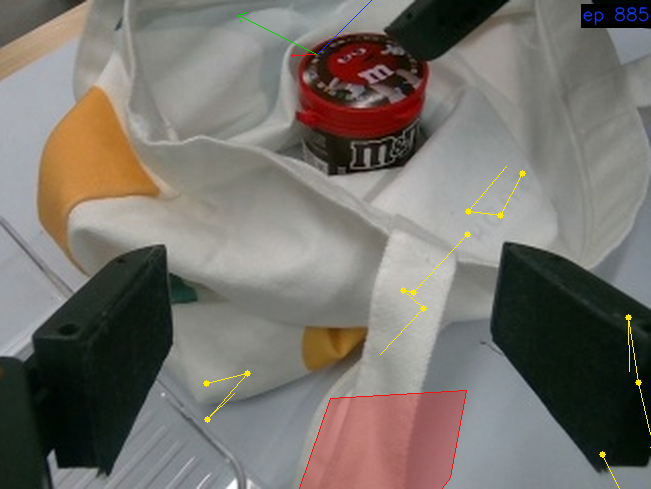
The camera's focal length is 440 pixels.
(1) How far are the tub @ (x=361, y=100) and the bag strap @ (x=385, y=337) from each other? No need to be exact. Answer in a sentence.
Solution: The direct distance between the tub @ (x=361, y=100) and the bag strap @ (x=385, y=337) works out to 4 inches.
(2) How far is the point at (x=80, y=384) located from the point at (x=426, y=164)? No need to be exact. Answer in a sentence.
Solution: The point at (x=426, y=164) lies at a distance from the point at (x=80, y=384) of about 7 inches.
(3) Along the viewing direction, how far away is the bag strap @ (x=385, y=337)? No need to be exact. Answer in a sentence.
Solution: From the viewpoint of this photo, the bag strap @ (x=385, y=337) is 5 inches away.
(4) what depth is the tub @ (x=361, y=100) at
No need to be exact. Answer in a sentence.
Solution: From the viewpoint of this photo, the tub @ (x=361, y=100) is 8 inches away.
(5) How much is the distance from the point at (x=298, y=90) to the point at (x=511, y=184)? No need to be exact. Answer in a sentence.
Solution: The 3D distance between the point at (x=298, y=90) and the point at (x=511, y=184) comes to 4 inches.
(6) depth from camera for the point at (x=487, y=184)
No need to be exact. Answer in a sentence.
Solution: The camera sees the point at (x=487, y=184) at a depth of 8 inches.
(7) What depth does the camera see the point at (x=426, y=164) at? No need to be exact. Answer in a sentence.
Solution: Seen from the camera, the point at (x=426, y=164) lies at a depth of 8 inches.
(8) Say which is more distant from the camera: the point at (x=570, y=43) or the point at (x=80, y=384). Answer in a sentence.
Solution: Between the point at (x=80, y=384) and the point at (x=570, y=43), the one that lies farther from the camera is the point at (x=570, y=43).
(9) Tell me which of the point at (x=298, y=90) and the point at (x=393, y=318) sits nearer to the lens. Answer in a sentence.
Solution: Checking the point at (x=298, y=90) against the point at (x=393, y=318), the one with less depth is the point at (x=393, y=318).
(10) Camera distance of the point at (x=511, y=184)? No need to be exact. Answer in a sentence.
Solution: The point at (x=511, y=184) has a depth from the camera of 9 inches.
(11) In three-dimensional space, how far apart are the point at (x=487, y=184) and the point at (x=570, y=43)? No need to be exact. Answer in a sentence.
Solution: The point at (x=487, y=184) and the point at (x=570, y=43) are 4 inches apart.
